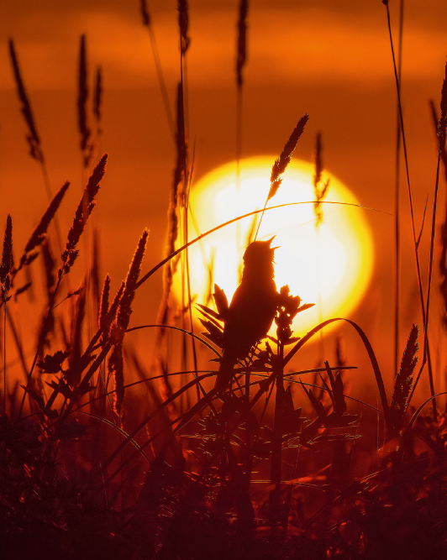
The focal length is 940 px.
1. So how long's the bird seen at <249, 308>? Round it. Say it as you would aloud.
twelve centimetres
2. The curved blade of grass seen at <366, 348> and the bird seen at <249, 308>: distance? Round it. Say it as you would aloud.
twelve centimetres
